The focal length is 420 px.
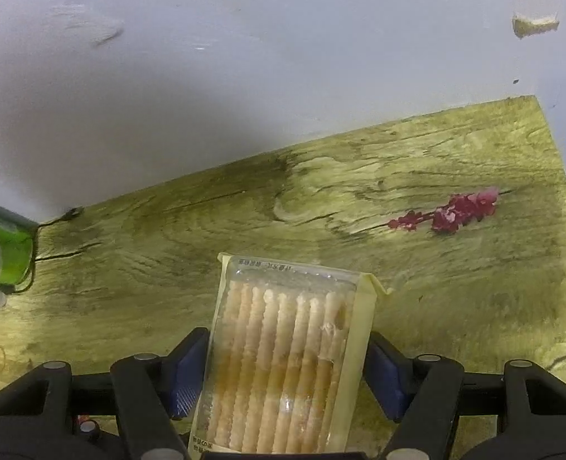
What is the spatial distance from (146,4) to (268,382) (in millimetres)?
173

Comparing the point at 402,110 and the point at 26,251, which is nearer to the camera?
the point at 402,110

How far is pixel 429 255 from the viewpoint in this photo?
0.761 ft

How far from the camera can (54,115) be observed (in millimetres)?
238

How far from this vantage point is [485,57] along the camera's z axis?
207 millimetres

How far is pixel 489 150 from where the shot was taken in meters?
0.24

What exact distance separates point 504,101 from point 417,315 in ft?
0.51

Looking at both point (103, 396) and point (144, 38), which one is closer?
point (103, 396)

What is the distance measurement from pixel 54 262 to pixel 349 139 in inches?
11.53

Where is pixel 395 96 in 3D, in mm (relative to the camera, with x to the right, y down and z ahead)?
(70, -83, 244)

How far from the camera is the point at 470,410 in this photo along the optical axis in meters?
0.08

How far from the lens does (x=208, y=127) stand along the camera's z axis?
269 millimetres

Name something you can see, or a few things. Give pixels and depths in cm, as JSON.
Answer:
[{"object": "white wall", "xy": [229, 13], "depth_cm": 18.1}, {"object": "pack", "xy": [285, 354], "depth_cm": 12.2}, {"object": "wooden tabletop", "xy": [425, 292], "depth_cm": 22.5}]

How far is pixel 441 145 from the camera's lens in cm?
25.1

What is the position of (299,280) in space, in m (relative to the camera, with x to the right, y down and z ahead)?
(0.005, 0.015, 0.127)

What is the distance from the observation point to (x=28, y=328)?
0.35 m

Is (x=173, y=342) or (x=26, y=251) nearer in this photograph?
(x=173, y=342)

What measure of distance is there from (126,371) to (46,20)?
181 millimetres
